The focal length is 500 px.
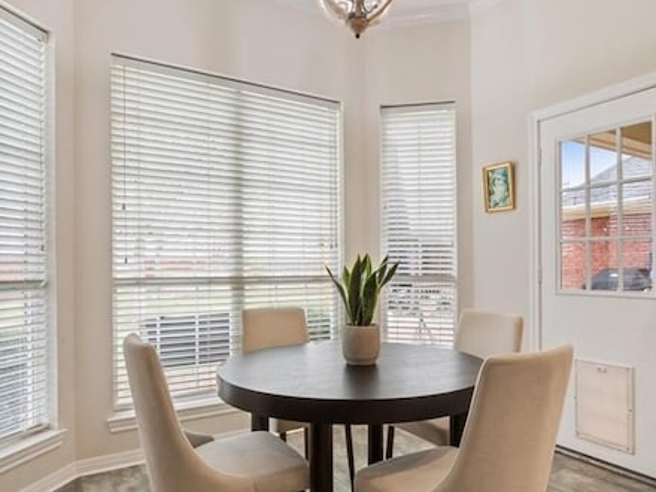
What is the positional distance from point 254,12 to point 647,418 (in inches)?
133

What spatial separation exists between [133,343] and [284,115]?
2.37 metres

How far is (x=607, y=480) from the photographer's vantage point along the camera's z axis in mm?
2511

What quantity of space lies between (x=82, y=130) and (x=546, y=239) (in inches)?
109

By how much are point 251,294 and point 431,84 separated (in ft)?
6.54

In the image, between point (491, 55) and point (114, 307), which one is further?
point (491, 55)

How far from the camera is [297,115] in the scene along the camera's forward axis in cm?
358

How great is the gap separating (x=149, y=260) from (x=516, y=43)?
271cm

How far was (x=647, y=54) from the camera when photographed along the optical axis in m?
2.53

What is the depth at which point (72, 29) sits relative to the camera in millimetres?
2791

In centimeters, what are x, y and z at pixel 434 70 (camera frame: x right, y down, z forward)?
(78, -128, 364)

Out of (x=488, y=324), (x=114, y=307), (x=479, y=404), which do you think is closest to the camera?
(x=479, y=404)

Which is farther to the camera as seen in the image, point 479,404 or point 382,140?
point 382,140

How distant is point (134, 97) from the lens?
9.83ft

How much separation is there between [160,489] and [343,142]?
2.74 meters

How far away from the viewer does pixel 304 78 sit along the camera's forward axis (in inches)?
140

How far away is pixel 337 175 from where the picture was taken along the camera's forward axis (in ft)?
12.2

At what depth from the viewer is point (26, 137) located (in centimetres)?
256

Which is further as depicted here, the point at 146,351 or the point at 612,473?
the point at 612,473

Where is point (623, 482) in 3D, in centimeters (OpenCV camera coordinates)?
(154, 123, 249)

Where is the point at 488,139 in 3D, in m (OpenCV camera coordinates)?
(1.12, -0.74, 3.44)

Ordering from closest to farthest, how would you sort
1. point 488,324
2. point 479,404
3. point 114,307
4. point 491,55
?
1. point 479,404
2. point 488,324
3. point 114,307
4. point 491,55

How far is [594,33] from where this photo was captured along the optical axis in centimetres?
280
